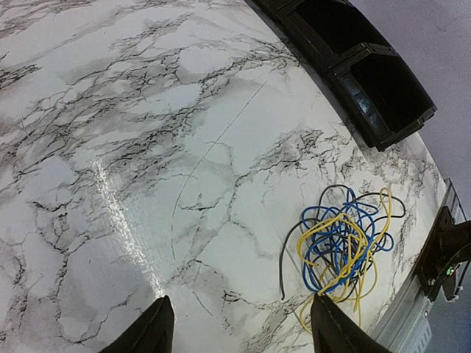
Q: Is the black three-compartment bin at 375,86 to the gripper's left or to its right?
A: right
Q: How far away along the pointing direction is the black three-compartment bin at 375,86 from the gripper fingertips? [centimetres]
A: 35.4 cm
